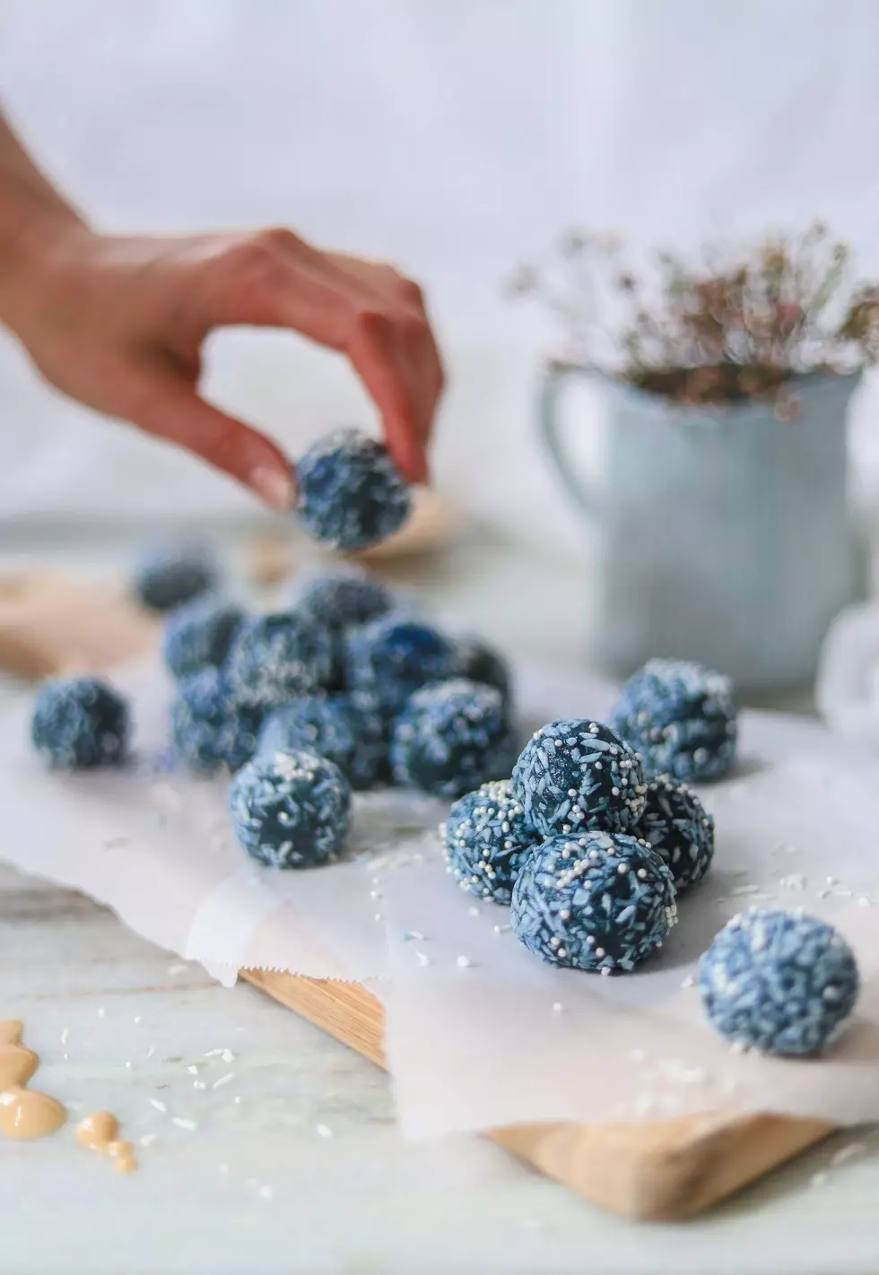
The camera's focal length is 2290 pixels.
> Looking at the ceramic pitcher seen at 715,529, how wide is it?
Approximately 102 millimeters.
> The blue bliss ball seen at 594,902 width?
Approximately 34 millimeters.
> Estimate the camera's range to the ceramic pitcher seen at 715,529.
Approximately 653 millimeters.
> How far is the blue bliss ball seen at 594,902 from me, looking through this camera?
Approximately 480 millimeters.
